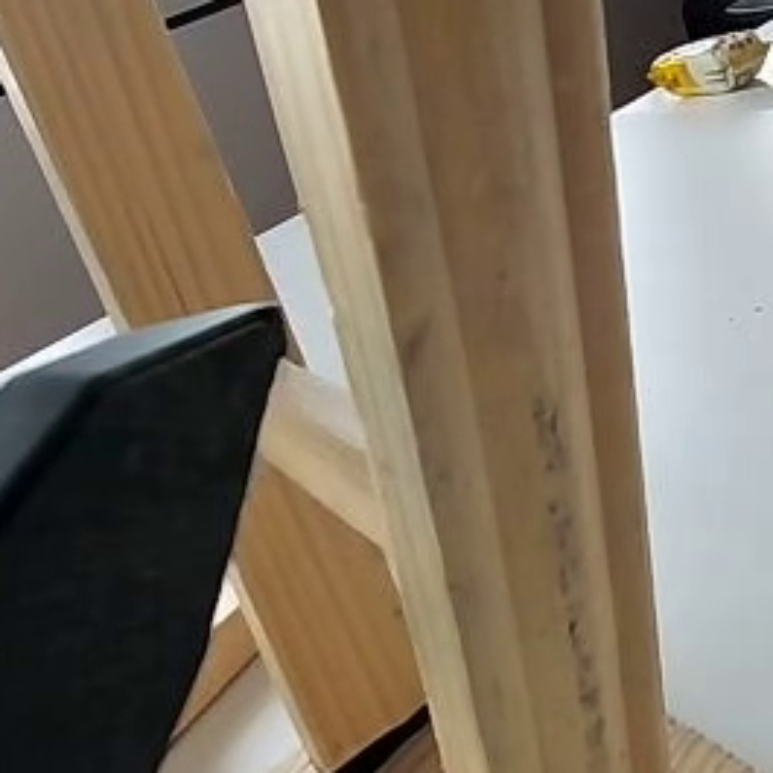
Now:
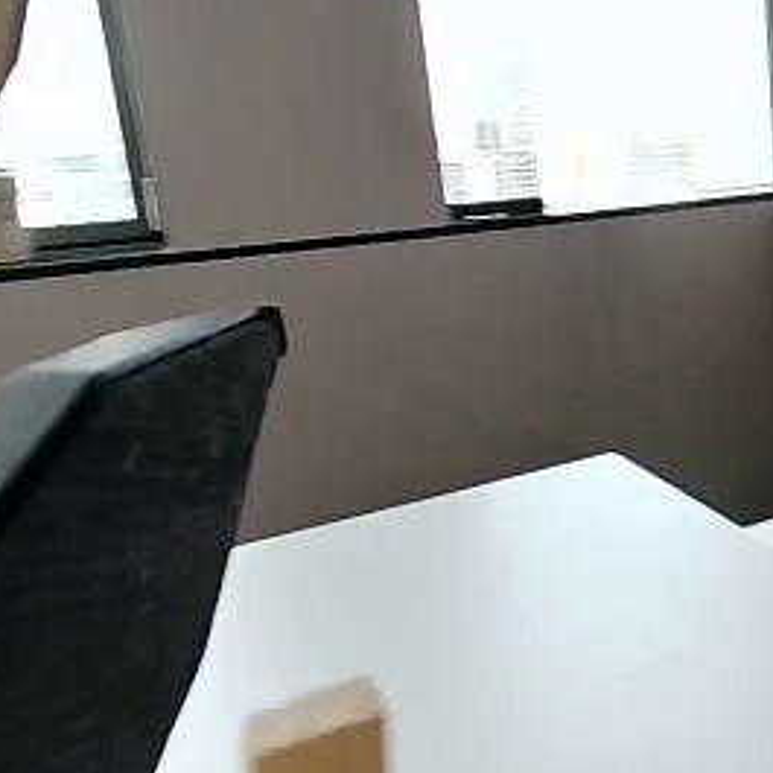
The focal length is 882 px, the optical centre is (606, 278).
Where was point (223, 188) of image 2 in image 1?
out of view
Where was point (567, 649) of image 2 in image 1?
hidden
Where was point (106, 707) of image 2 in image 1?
on the gripper
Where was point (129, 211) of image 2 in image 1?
out of view
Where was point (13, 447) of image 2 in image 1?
on the gripper
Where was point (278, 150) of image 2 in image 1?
out of view
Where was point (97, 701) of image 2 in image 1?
on the gripper
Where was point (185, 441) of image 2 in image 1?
on the gripper
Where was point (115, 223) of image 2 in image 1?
out of view
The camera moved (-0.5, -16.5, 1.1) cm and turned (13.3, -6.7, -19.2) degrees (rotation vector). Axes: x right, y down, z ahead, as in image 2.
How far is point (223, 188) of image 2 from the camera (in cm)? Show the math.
Same point in image 1: out of view, so can't triangulate
Depth: about 137.8 cm
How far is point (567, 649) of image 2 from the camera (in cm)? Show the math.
Same point in image 1: hidden, so can't triangulate
Depth: about 63.9 cm
